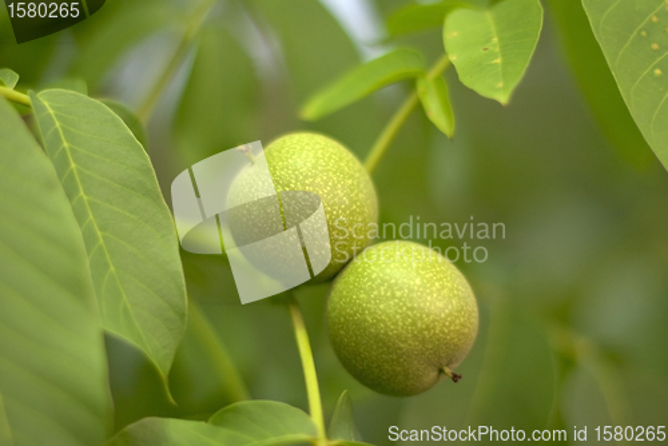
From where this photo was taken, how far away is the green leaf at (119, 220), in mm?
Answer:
197
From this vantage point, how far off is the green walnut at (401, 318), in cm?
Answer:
23.9
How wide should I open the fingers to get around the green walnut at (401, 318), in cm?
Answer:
4.5
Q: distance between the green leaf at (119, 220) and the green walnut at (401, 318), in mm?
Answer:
87
